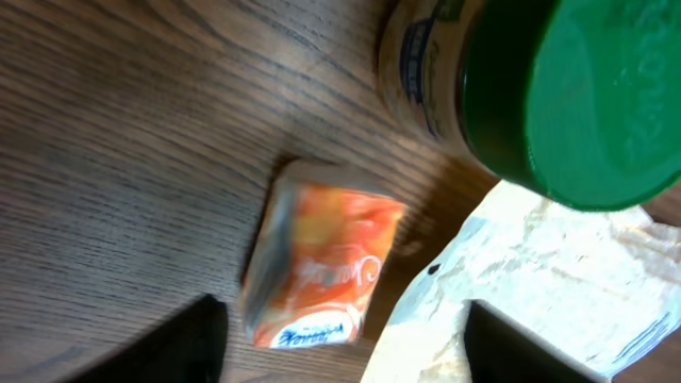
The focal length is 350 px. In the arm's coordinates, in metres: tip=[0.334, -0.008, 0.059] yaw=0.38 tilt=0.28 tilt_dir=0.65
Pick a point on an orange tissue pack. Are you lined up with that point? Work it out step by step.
Orange tissue pack: pixel (332, 216)
Spot straight below the gripper: (317, 262)
Offset right in the image: about 0.006 m
Offset up in the image: about 0.015 m
Image right, in the arm's axes = (cos(yaw), sin(yaw)) = (cos(0.38), sin(0.38)) = (0.929, 0.371)
Image up, in the arm's axes = (-sin(yaw), cos(yaw)) = (-0.371, 0.929)
Move = offset right * image right + offset up * image up = 0.006 * (0.929, 0.371) + 0.015 * (-0.371, 0.929) = (0.000, 0.016) m
New position = tip + move = (0.334, -0.008) + (0.000, 0.016) = (0.334, 0.008) m
Distance to move = sqrt(0.000^2 + 0.016^2) = 0.016 m
Lined up (within 0.02 m)? 0.016 < 0.02, so yes
